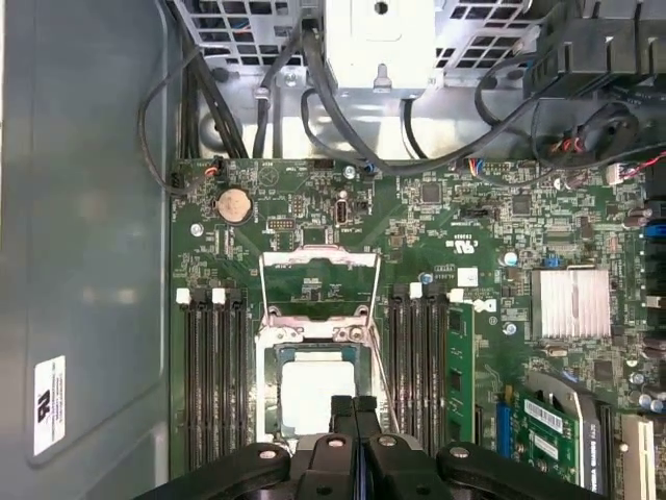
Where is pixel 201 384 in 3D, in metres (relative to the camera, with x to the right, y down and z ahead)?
(-0.078, 0.079, 0.249)

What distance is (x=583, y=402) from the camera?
0.191 m

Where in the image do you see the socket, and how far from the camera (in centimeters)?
(271, 359), 25.0 centimeters

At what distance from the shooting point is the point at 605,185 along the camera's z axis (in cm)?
26.5

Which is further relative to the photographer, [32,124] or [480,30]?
[480,30]

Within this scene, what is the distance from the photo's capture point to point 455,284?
25.9 cm

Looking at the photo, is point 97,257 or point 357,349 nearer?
point 97,257

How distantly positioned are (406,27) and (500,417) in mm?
223

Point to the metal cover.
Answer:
(317, 255)

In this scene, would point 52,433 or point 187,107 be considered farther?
point 187,107

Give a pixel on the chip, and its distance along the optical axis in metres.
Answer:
(306,381), 0.244 metres

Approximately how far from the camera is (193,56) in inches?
9.58

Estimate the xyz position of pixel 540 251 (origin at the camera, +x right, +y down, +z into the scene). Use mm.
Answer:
(134, -2, 261)

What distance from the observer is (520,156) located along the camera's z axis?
0.901 ft

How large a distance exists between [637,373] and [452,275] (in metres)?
0.135

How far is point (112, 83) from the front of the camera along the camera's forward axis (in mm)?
185

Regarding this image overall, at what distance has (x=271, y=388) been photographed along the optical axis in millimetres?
249

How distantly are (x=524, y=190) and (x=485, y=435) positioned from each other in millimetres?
157

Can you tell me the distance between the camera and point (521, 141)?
10.80 inches

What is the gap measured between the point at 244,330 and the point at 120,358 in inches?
2.88

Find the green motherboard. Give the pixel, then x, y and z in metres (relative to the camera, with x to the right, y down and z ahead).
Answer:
(467, 224), at (0.087, -0.019, 0.260)
